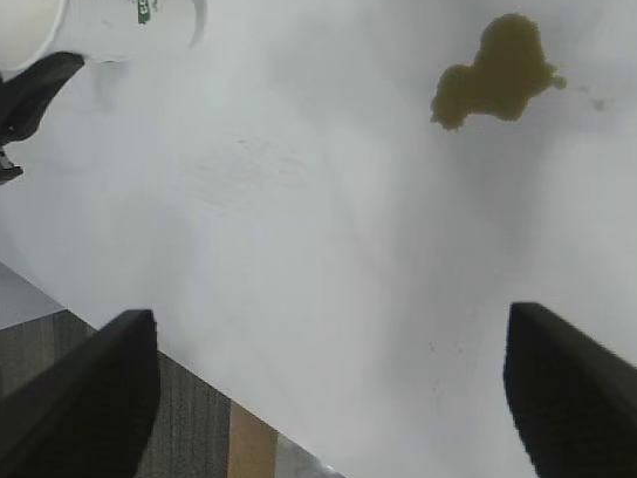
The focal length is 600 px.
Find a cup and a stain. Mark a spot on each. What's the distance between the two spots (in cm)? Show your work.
Cup: pixel (72, 5), depth ~ 31.4 cm
Stain: pixel (494, 72), depth ~ 30.7 cm
Gap in the image plane ~ 22.0 cm
Depth gap = 31.4 - 30.7 = 0.7 cm
Total distance = sqrt(gap in the image plane**2 + depth gap**2) = sqrt(22.0**2 + 0.7**2) = 22.0 cm
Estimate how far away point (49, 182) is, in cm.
59.9
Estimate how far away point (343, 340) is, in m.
0.395
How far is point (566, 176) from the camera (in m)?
0.295
